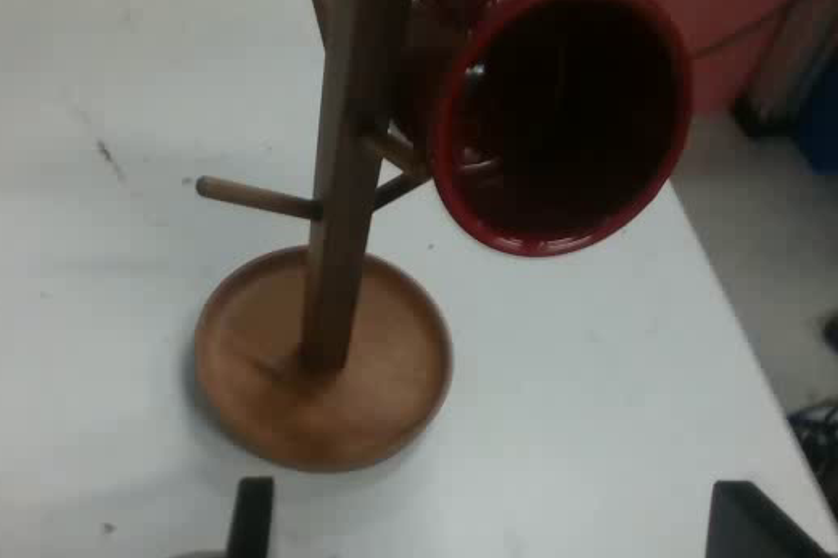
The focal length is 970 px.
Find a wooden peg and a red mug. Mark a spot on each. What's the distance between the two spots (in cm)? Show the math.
Wooden peg: pixel (214, 188), depth ≈ 41.3 cm
Red mug: pixel (546, 89), depth ≈ 41.7 cm
Gap across the image ≈ 14.7 cm
Depth gap = 41.7 - 41.3 = 0.4 cm
Total distance = sqrt(gap across the image^2 + depth gap^2) = sqrt(14.7^2 + 0.4^2) = 14.7 cm
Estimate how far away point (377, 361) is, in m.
0.561
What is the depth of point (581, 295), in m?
0.616
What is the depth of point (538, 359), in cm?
58.5
